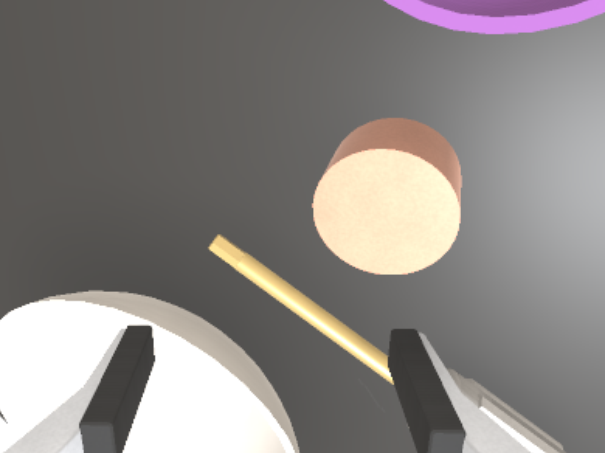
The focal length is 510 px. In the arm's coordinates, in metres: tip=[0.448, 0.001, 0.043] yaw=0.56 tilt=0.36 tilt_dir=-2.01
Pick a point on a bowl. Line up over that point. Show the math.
Bowl: pixel (177, 410)
Where the gripper would land: (297, 285)
Gap right in the picture ≈ -0.050 m
Gap up in the picture ≈ -0.077 m
Picture right, in the arm's axes = (cos(yaw), sin(yaw)) = (cos(0.56), sin(0.56)) = (0.847, 0.531)
Picture up, in the arm's axes = (-sin(yaw), cos(yaw)) = (-0.531, 0.847)
Move = gap right · picture right + gap up · picture up = -0.050 · (0.847, 0.531) + (-0.077) · (-0.531, 0.847) = (-0.001, -0.092) m
Goal = tip + move = (0.448, 0.001) + (-0.001, -0.092) = (0.447, -0.091) m
Length of the move = √((-0.001)² + (-0.092)²) = 0.092 m
Already lined up (within 0.02 m)? 0.092 ≥ 0.02, so no
